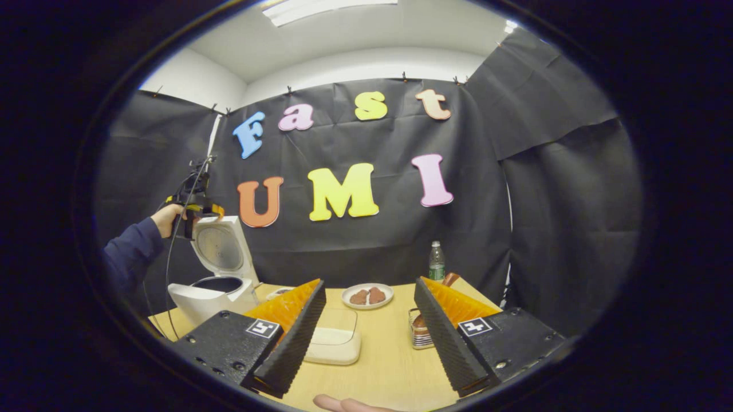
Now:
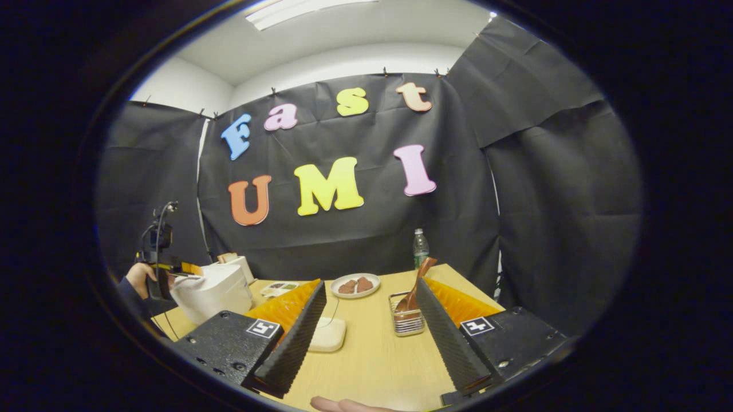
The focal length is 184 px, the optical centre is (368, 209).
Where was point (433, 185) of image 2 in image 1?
[450, 197]
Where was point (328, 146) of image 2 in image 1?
[345, 151]
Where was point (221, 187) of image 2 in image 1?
[230, 186]
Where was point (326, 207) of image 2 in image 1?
[340, 213]
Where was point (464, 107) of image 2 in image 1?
[482, 118]
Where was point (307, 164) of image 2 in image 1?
[321, 168]
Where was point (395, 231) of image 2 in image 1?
[409, 242]
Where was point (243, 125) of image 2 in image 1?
[256, 123]
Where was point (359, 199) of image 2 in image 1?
[374, 207]
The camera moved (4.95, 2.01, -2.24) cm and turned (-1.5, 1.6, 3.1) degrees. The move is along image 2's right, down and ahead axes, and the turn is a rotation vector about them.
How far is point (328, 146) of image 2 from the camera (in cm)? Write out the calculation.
Match in image 1: (345, 151)
Lens distortion: too large to triangulate
Estimated depth ~ 94.2 cm
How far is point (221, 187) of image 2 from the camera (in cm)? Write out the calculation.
Match in image 1: (230, 186)
Lens distortion: too large to triangulate
Estimated depth ~ 85.1 cm
